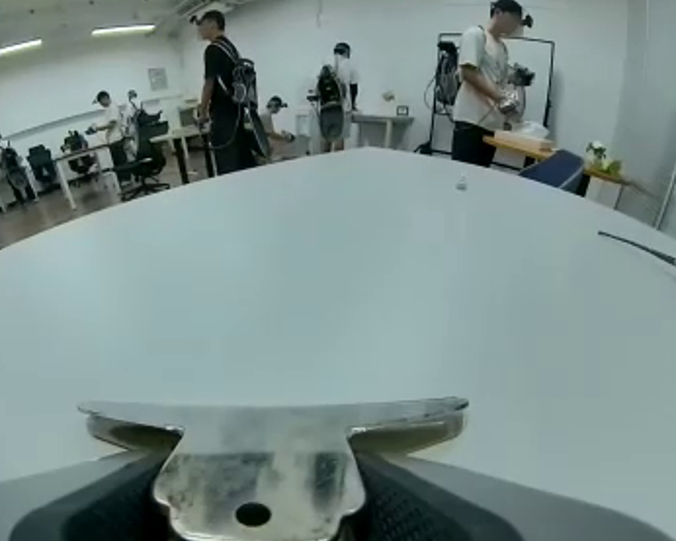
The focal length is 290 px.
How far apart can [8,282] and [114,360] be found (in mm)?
237

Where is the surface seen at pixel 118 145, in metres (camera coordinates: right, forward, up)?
(-3.026, 3.395, 1.936)

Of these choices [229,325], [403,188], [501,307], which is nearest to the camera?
[229,325]

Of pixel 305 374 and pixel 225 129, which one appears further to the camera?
pixel 225 129

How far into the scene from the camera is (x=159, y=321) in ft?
0.560

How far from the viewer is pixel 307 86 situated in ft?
14.634

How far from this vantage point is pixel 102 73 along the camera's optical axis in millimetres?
4411

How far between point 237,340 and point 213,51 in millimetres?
2571

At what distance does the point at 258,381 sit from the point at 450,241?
0.246m

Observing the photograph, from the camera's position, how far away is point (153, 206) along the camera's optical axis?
394 mm

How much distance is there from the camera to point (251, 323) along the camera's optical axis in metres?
0.177

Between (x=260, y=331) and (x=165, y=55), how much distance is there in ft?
25.703

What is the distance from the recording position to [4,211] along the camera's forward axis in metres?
3.537

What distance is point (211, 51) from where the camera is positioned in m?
1.886

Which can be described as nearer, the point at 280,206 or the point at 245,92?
the point at 280,206

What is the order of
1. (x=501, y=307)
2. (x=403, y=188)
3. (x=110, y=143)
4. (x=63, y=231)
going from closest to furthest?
(x=501, y=307) → (x=63, y=231) → (x=403, y=188) → (x=110, y=143)

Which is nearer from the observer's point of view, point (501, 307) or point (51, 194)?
point (501, 307)

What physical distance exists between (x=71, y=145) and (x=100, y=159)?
0.666 metres

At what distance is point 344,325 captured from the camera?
0.184 meters

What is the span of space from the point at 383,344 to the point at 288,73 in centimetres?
558.1

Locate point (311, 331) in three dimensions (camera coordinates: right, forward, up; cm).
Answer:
(-1.5, 17.6, -3.6)

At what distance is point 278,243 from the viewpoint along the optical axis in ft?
0.929

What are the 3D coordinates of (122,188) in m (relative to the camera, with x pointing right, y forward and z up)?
(-3.288, 3.814, 1.412)
